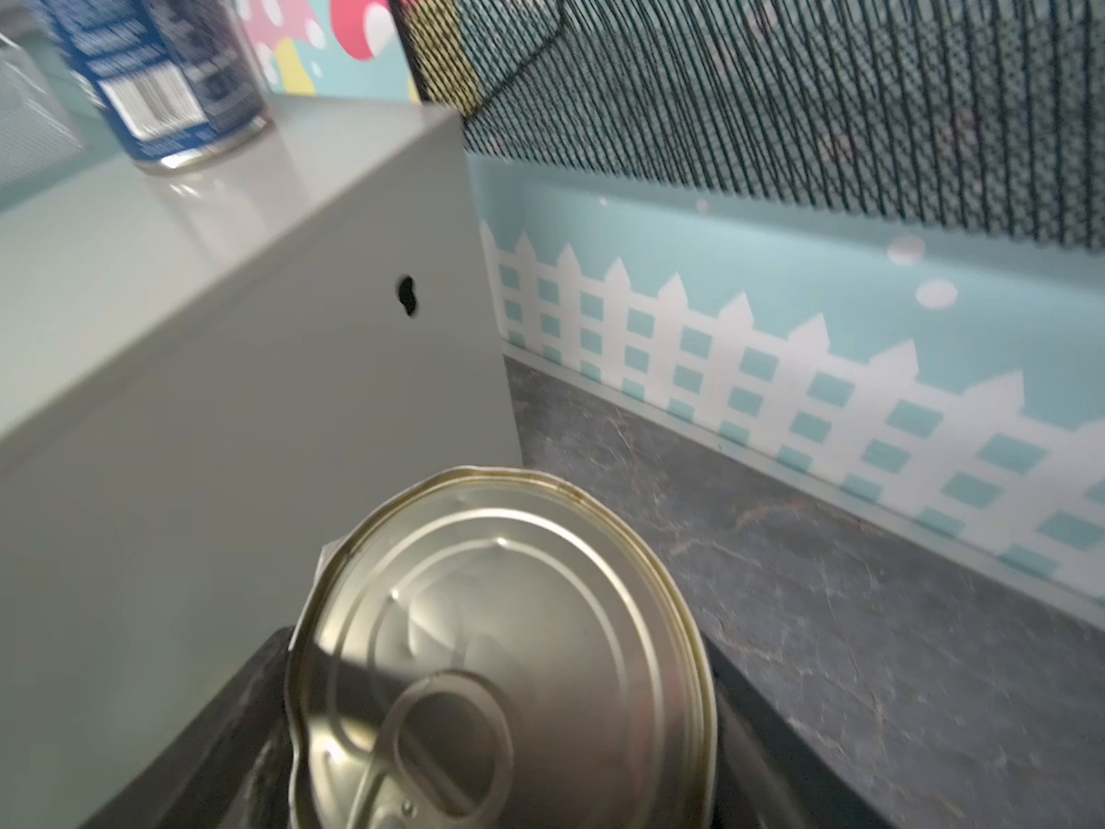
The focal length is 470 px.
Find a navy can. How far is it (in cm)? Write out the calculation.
Pixel: (498, 660)
Edges: (289, 647), (702, 647)
Apparent size = 702 - 289 = 413 px
Real size ≈ 7.5 cm
Depth = focal length * real size / apparent size = 470 * 7.5 / 413 = 8.5 cm
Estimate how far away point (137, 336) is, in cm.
16.5
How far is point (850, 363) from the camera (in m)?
0.39
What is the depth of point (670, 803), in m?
0.07
